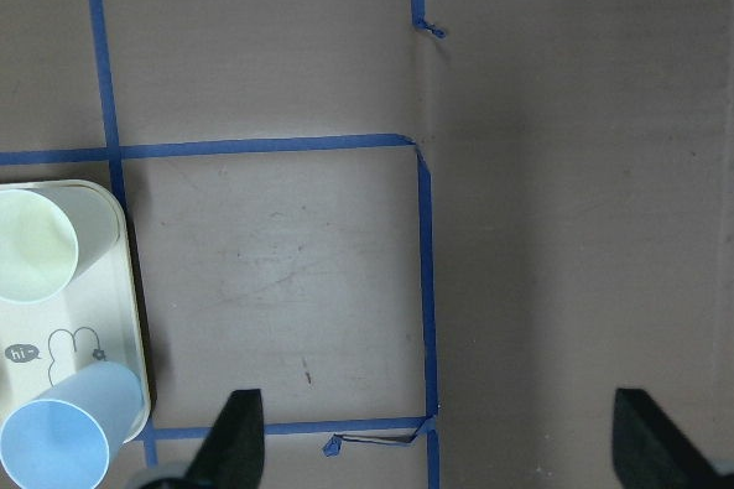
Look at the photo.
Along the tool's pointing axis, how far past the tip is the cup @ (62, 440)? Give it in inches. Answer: approx. 10.3 inches
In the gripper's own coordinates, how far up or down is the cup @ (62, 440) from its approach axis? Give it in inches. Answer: down: 6.4 inches
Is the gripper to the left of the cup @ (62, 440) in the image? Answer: no
